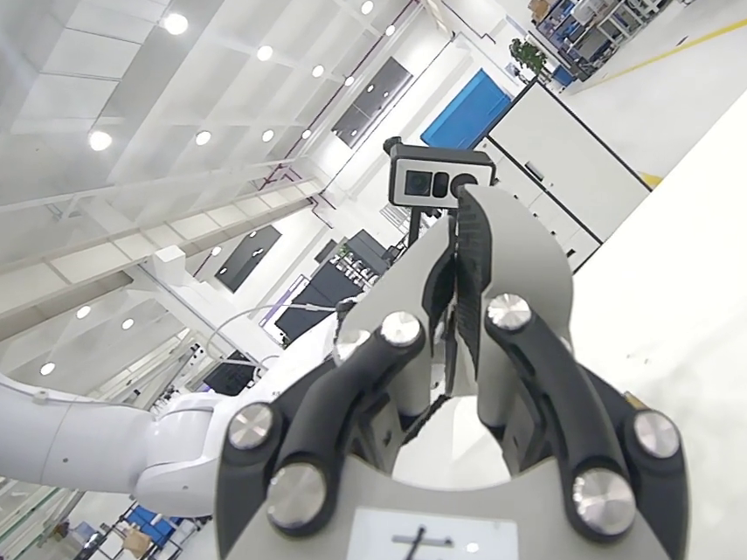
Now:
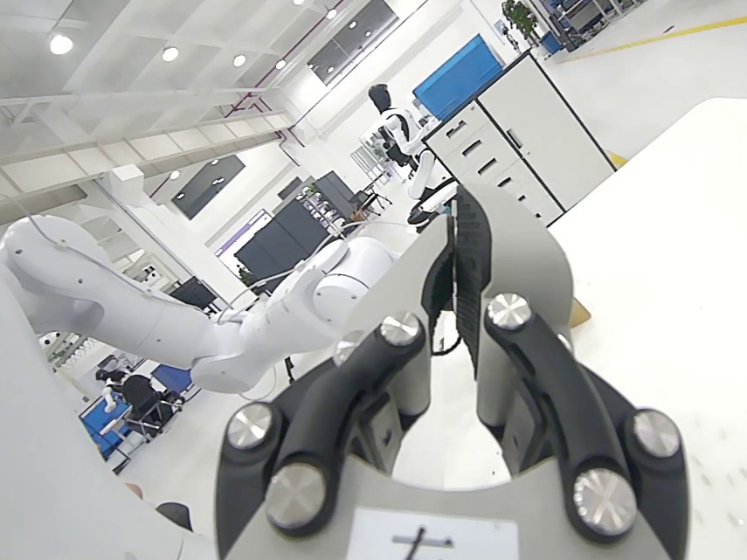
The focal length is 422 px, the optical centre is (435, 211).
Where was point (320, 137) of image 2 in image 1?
[349, 198]
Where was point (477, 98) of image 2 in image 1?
[488, 134]
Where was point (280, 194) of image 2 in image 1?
[316, 258]
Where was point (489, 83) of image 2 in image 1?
[499, 116]
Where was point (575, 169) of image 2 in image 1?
[605, 194]
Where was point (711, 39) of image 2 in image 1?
[732, 41]
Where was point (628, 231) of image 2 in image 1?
[700, 268]
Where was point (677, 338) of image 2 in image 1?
out of view
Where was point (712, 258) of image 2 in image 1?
out of view
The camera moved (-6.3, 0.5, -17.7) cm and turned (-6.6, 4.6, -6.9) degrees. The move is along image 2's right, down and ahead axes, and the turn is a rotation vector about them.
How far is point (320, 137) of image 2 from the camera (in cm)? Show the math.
Match in image 1: (349, 198)
Lens distortion: small
Without the rotation = (349, 198) rotated by (6.6, -4.6, 6.9) degrees = (317, 136)
Parallax in x = 317 - 320 = -3 px, too small to triangulate
Depth ≈ 604.1 cm
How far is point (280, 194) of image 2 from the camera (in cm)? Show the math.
Match in image 1: (316, 258)
Lens distortion: small
Without the rotation = (316, 258) rotated by (6.6, -4.6, 6.9) degrees = (277, 193)
Parallax in x = 277 - 280 = -3 px, too small to triangulate
Depth ≈ 595.4 cm
